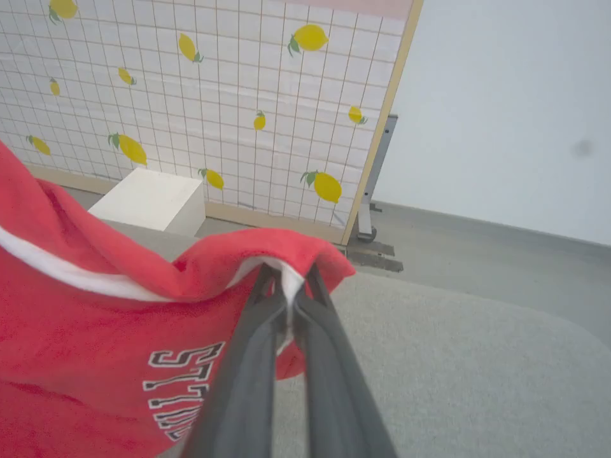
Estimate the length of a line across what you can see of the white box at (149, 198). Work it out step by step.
Physical size: about 27.2 cm
Opposite edges: (109, 191), (204, 209)
Size in pixels = sqrt((204 - 109)^2 + (209 - 191)^2) = 97 px
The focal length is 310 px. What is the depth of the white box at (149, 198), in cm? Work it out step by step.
Depth = focal length * physical size / size in pixels = 310 * 27.2 / 97 = 86.9 cm
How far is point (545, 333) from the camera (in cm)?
38.0
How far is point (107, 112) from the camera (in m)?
0.889
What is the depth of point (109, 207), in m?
0.844
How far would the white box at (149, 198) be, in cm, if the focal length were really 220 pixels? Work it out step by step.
Depth = focal length * physical size / size in pixels = 220 * 27.2 / 97 = 61.7 cm
